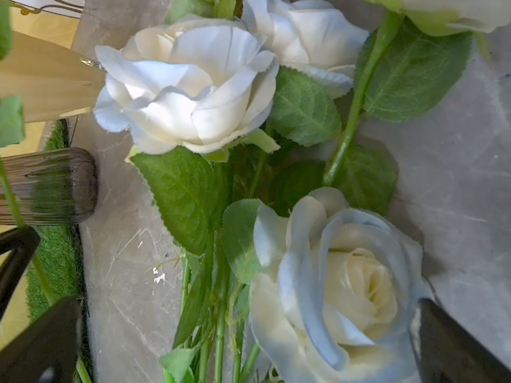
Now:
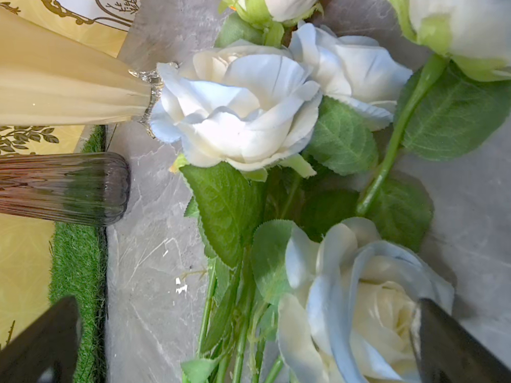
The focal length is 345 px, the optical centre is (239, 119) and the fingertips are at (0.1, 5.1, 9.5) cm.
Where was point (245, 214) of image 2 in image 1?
[210, 197]
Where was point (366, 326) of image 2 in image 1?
[338, 296]
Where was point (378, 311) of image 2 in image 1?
[349, 280]
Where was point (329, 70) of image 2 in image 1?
[284, 38]
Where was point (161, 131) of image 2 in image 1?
[106, 120]
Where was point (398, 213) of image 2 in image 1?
[364, 179]
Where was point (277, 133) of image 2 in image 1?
[234, 110]
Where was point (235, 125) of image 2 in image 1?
[186, 105]
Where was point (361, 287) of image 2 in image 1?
[331, 257]
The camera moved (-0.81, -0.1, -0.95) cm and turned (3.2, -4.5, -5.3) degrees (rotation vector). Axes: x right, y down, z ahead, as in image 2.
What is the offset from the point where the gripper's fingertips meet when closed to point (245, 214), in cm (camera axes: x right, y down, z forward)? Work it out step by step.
Same point in image 1: (210, 197)
Lens distortion: small
Corrected for the turn = (210, 197) rotated by (-3.2, 4.5, 5.3) degrees = (229, 215)
Shift in x = 229 − 245 = -16 px
Pixels from centre = 229 − 239 = -10 px
Depth = (focal length × move right − pixels from centre × move ahead) ÷ shift = (345 × (-0.81) − (-10) × (-0.95)) ÷ (-16) = (-279.45 − 9.5) ÷ (-16) = -288.95 ÷ (-16) = 18.1 cm
Right of the camera ≈ 0.3 cm
Down from the camera ≈ 4.6 cm
From the fingertips = (right, down, depth) − fingertips = (0.3, 4.6, 18.1) − (0.1, 5.1, 9.5) = (0.2, -0.5, 8.6) cm
Between the fingers? no
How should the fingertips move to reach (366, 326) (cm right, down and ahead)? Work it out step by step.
Same point in image 1: (338, 296)
Lens distortion: small
Corrected for the turn = (338, 296) rotated by (-3.2, 4.5, 5.3) degrees = (353, 336)
Shift in x = 353 − 366 = -13 px
Pixels from centre = 353 − 239 = 114 px
Depth = (focal length × move right − pixels from centre × move ahead) ÷ shift = (345 × (-0.81) − 114 × (-0.95)) ÷ (-13) = (-279.45 − (-108.3)) ÷ (-13) = -171.15 ÷ (-13) = 13.2 cm
Right of the camera ≈ 4.9 cm
Down from the camera ≈ 7.4 cm
From the fingertips = (right, down, depth) − fingertips = (4.9, 7.4, 13.2) − (0.1, 5.1, 9.5) = (4.8, 2.3, 3.7) cm
Between the fingers? no
